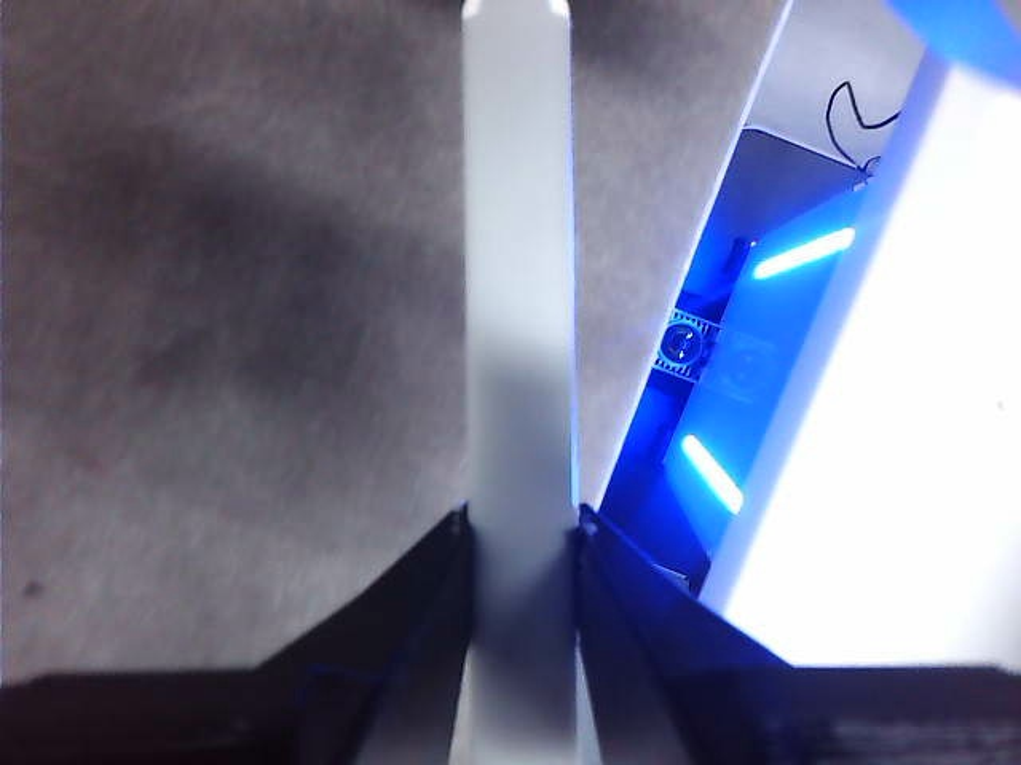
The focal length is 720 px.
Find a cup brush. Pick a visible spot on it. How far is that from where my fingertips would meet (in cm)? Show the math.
Where the fingertips would meet: at (522, 529), depth ≈ 13.3 cm
Cup brush: at (514, 287), depth ≈ 11.3 cm
Ahead = object depth - fingertip depth = 11.3 - 13.3 = -2.0 cm
Right of the fingertips ≈ -0.1 cm
Down from the fingertips ≈ -4.2 cm
Total distance = √(ahead² + right² + down²) = √((-2.0)² + (-0.1)² + (-4.2)²) = 4.7 cm
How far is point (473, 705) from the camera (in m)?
0.115
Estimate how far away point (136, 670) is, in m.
0.224
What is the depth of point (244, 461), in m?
0.219
